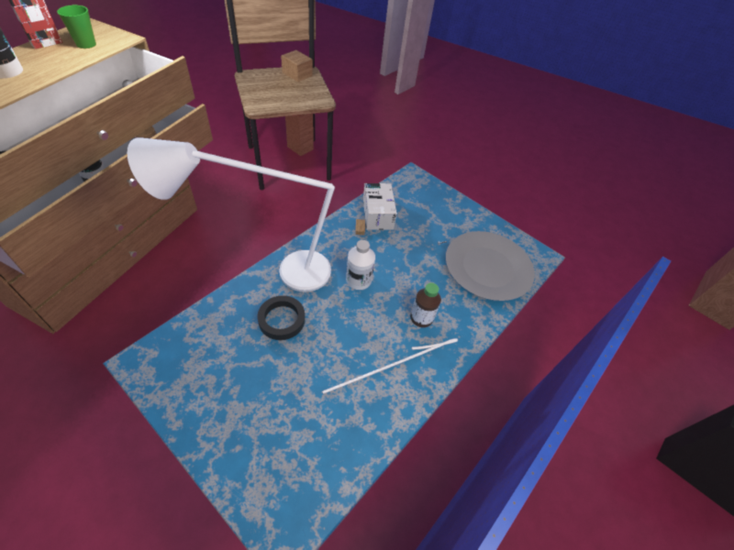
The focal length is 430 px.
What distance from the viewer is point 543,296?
6.727 feet

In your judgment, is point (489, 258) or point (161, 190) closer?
point (161, 190)

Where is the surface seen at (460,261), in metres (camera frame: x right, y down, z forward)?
(0.252, -0.036, 1.151)

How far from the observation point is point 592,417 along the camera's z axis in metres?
1.69

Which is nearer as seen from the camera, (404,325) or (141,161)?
(141,161)

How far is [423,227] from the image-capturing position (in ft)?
4.03

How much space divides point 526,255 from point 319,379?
0.66 m

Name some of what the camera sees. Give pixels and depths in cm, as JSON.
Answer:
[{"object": "box", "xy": [379, 206], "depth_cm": 117.2}, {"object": "bottle", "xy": [360, 266], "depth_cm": 99.9}, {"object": "plate", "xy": [490, 266], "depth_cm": 115.4}]

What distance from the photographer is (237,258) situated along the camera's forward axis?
6.642 feet

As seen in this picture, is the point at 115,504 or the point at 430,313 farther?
the point at 115,504

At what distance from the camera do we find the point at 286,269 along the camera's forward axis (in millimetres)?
1067

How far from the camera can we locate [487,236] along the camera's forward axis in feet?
3.97

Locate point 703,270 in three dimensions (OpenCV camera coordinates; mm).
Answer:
(1781, -22, 2255)

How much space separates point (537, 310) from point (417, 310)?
1228mm

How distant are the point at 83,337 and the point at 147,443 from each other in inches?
21.46

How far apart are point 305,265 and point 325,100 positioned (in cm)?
133.3

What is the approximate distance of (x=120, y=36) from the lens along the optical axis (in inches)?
60.45

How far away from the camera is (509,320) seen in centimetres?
105.5
